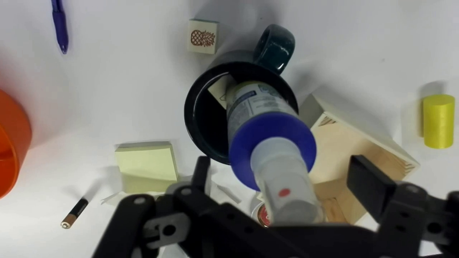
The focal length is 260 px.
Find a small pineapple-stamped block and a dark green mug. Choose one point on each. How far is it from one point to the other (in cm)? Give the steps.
Small pineapple-stamped block: pixel (202, 37), depth ≈ 27.0 cm
Dark green mug: pixel (204, 125), depth ≈ 26.2 cm
Gap in the image plane ≈ 9.0 cm
Depth gap = 27.0 - 26.2 = 0.8 cm
Distance = √(gap in the image plane² + depth gap²) = √(9.0² + 0.8²) = 9.0 cm
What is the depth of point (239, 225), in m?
0.087
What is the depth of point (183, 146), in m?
0.364
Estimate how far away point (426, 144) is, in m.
0.331
